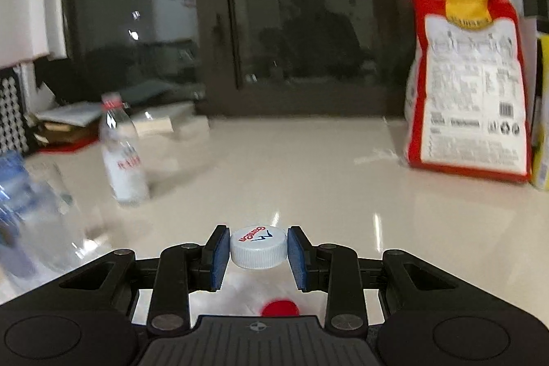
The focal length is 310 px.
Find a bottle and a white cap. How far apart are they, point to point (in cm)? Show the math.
Bottle: pixel (117, 134), depth ≈ 41.9 cm
White cap: pixel (256, 247), depth ≈ 12.5 cm
Offset across the image ≈ 22.2 cm
Depth offset = 41.9 - 12.5 = 29.4 cm
Straight-line distance = sqrt(offset across the image^2 + depth offset^2) = sqrt(22.2^2 + 29.4^2) = 36.8 cm
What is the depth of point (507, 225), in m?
0.288
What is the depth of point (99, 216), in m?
0.433
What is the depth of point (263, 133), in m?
0.768
